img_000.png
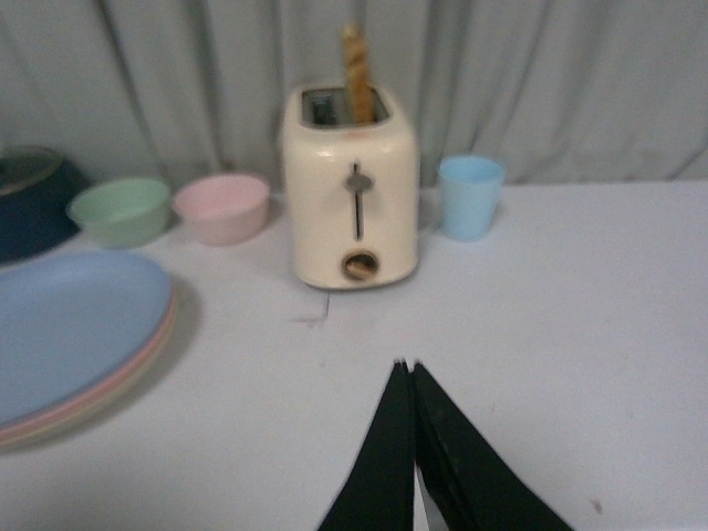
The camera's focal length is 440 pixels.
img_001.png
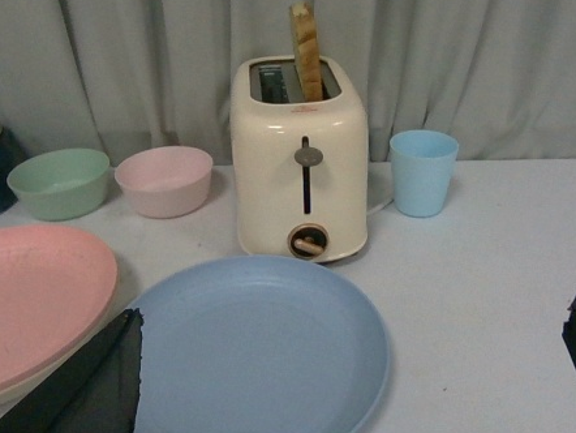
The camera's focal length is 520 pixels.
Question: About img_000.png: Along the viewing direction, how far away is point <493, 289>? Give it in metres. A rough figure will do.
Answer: 0.47

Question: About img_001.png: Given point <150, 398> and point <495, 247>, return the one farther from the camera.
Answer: point <495, 247>

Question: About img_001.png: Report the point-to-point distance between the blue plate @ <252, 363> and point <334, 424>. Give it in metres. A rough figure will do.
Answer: 0.09

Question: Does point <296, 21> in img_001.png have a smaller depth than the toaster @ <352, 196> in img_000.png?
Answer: No

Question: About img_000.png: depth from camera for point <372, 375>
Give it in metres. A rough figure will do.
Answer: 0.38

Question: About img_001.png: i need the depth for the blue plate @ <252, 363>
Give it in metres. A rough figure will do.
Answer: 0.42

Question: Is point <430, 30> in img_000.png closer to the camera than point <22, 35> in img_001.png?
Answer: Yes

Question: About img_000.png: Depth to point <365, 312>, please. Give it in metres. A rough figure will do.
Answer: 0.44

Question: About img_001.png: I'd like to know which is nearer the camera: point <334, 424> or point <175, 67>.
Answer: point <334, 424>

